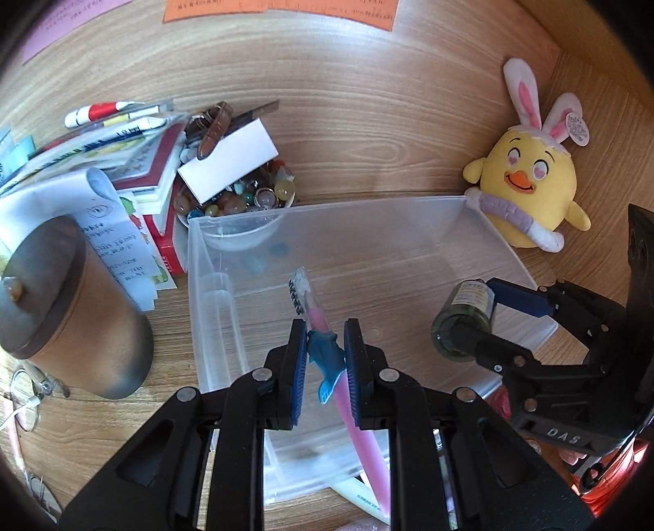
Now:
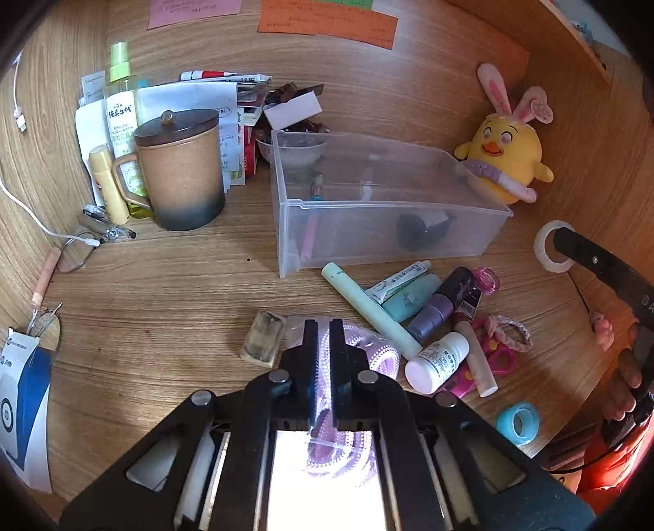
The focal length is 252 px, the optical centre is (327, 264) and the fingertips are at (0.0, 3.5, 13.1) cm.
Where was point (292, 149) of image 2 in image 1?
[231, 235]
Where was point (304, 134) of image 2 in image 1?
[244, 215]
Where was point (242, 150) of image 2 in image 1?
[155, 249]
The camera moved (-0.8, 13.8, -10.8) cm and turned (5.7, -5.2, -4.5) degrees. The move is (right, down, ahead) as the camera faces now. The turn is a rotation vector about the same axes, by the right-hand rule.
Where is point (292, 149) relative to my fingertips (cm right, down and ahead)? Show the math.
Same point in image 1: (231, 235)
Lens distortion: too large to triangulate
Depth ≈ 29.3 cm
Right of the camera ≈ -4.4 cm
Down from the camera ≈ -14.6 cm
From the fingertips = (right, down, depth) - fingertips = (-4.4, -14.6, 29.3) - (0.0, 3.5, 13.1) = (-4.4, -18.1, 16.2) cm
Would closing now pinch that exact spot? no
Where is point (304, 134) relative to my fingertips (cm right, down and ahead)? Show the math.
Same point in image 1: (244, 215)
Lens distortion: too large to triangulate
Depth ≈ 27.4 cm
Right of the camera ≈ -2.7 cm
Down from the camera ≈ -15.8 cm
From the fingertips = (right, down, depth) - fingertips = (-2.7, -15.8, 27.4) - (0.0, 3.5, 13.1) = (-2.7, -19.3, 14.3) cm
Would closing now pinch that exact spot? no
